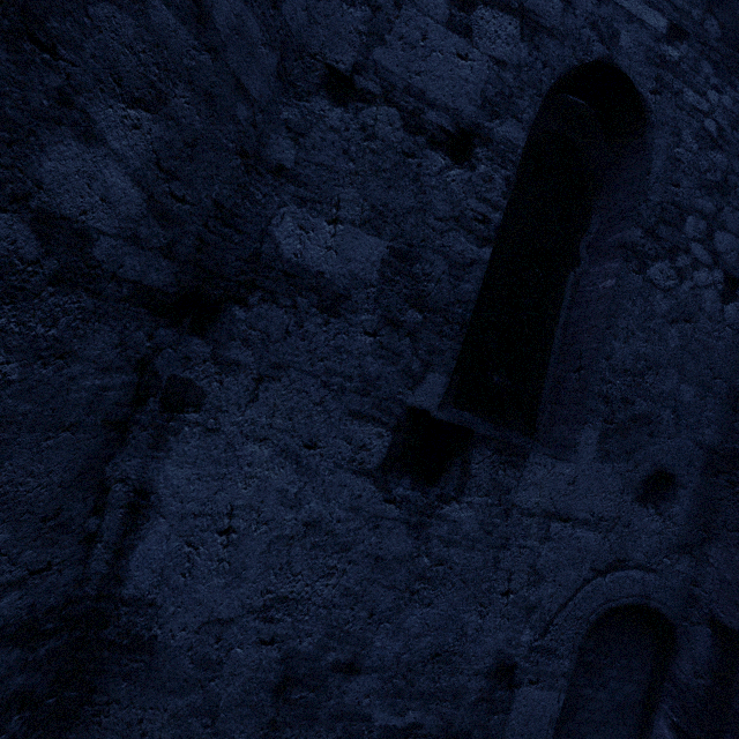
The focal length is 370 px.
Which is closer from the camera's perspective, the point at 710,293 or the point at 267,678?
the point at 267,678

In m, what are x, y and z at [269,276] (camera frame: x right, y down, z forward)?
(-0.54, -0.50, 1.99)

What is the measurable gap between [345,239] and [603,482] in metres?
2.35

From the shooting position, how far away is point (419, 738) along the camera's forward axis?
225 cm

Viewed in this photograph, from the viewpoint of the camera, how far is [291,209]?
2016 mm

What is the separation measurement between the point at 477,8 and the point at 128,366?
287cm

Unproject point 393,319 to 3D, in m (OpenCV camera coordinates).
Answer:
(0.14, -0.29, 2.16)

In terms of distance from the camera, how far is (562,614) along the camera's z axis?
2.48 metres

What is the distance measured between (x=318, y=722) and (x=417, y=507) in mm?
1313

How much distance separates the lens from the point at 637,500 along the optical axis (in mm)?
2619

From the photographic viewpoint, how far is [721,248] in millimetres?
2771

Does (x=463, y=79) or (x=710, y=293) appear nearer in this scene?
(x=463, y=79)

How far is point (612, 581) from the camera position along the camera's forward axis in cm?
258

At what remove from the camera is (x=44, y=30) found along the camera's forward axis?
118 centimetres

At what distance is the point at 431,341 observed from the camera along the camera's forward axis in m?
2.22

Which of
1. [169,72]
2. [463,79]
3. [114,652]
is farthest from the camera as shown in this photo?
[463,79]

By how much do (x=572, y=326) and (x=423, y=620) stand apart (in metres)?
2.29

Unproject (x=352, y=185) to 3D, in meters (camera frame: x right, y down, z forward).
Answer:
(-0.09, -1.04, 2.09)

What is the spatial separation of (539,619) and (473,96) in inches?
132

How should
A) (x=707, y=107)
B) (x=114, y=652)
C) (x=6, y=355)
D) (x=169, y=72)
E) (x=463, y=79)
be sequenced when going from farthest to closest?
(x=707, y=107)
(x=463, y=79)
(x=114, y=652)
(x=169, y=72)
(x=6, y=355)

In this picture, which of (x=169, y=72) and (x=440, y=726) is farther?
(x=440, y=726)

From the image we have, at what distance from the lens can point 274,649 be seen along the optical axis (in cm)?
203

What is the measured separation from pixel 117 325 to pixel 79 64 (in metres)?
0.93
